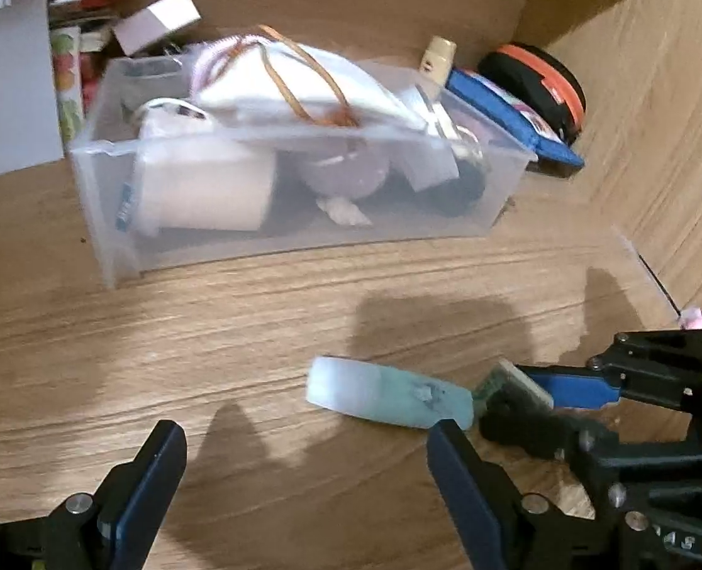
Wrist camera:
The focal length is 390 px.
Please tell me the depth of the surface at (181, 310) as seen from the camera. Roughly is fine.
Answer: 7 inches
Has the surface at (561, 279) got more than 20 inches of space between it and the camera? True or false?
Answer: false
Find the depth of the surface at (284, 406). Roughly is fine.
Answer: 6 inches
Say how far the surface at (446, 363) is from the surface at (365, 66). Roughly is fine.
Answer: 10 inches
How far away from the viewer does the surface at (268, 90) sit? Roughly is fine.
Answer: 5 inches
Looking at this photo, would you say the surface at (365, 66) is nearer to the camera than the surface at (446, 363)? True or false?
Answer: false
